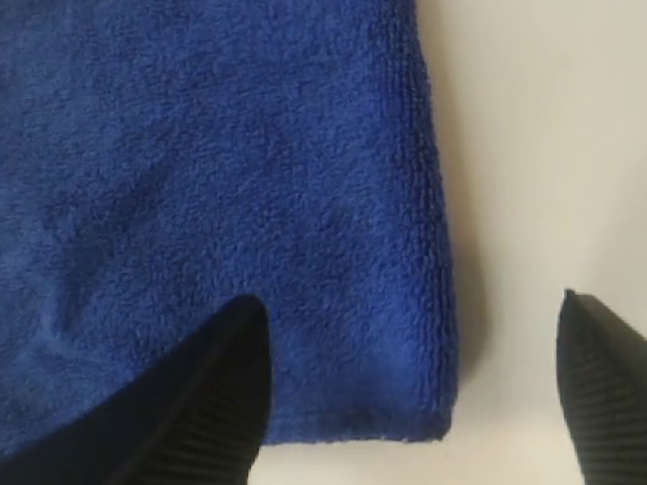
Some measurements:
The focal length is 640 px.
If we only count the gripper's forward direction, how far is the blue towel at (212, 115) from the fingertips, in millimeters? 27 mm
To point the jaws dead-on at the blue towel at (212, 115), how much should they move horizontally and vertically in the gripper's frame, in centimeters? 4 cm to the left and 4 cm up
